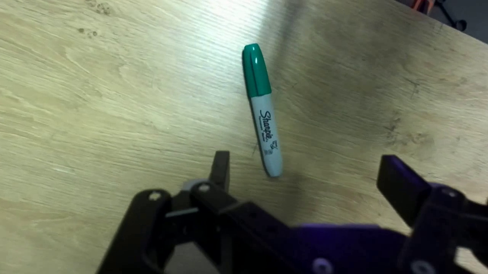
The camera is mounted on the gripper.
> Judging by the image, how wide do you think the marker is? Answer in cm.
~2.3 cm
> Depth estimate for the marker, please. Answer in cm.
~29.0 cm
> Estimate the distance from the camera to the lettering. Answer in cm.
~29.2 cm
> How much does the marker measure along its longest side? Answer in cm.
~14.1 cm
